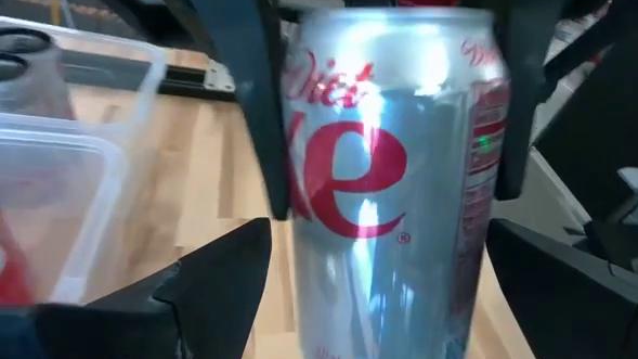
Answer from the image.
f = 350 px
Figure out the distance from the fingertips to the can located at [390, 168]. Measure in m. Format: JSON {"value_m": 0.033}
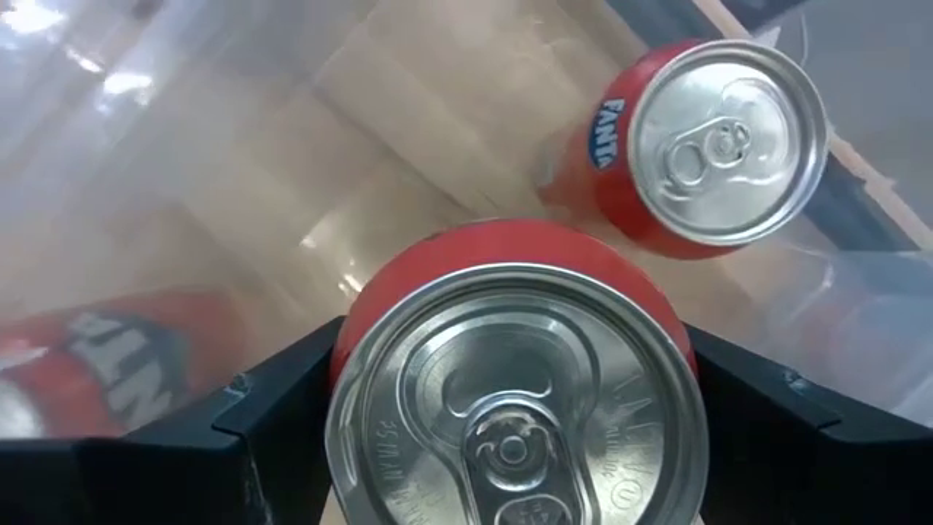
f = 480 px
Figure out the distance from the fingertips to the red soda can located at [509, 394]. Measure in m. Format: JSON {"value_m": 0.035}
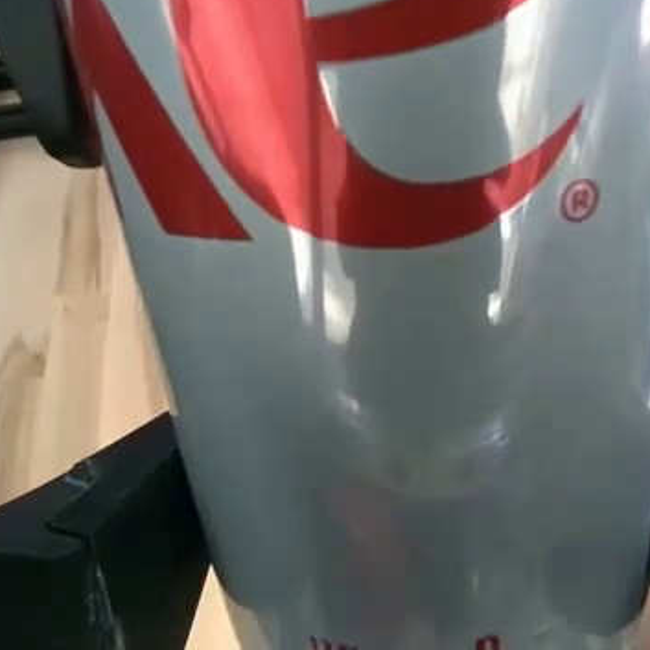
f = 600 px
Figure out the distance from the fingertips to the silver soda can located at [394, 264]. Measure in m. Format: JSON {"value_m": 0.060}
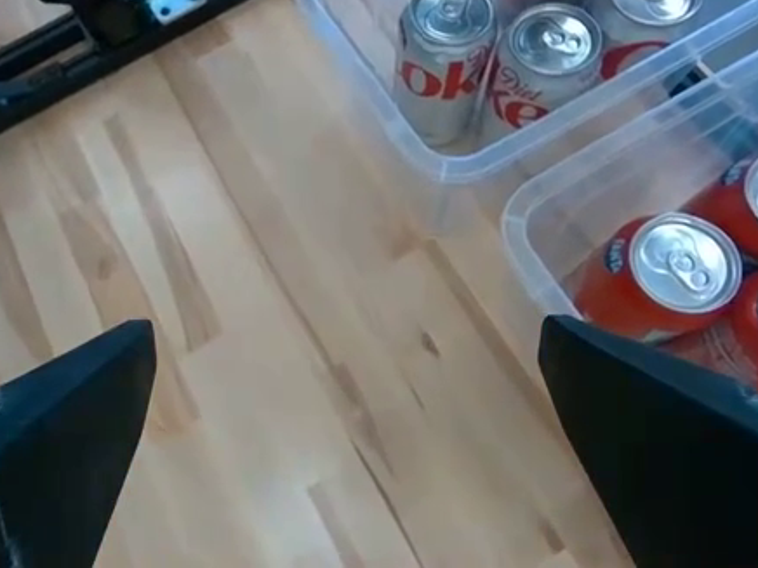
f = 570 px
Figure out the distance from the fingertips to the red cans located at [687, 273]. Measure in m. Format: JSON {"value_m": 0.258}
